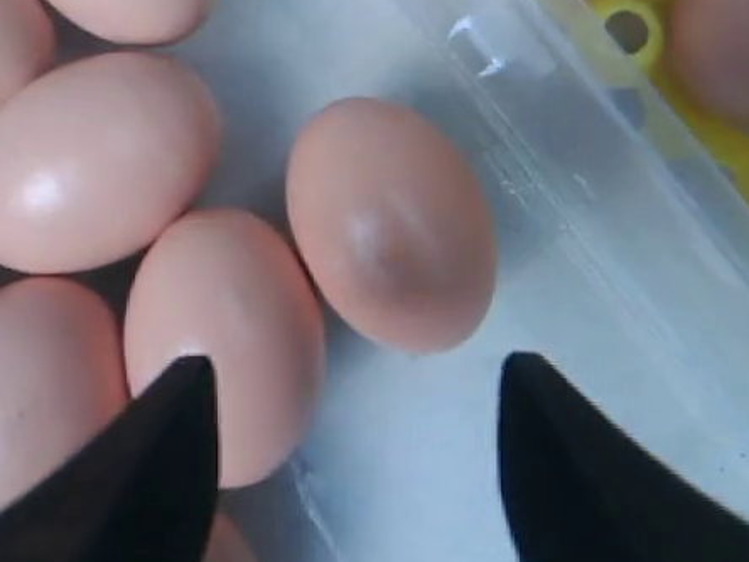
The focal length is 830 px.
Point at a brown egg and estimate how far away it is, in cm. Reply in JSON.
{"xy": [221, 292], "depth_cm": 16.0}
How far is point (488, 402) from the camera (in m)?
0.210
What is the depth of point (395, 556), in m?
0.204
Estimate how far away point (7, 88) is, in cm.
18.1
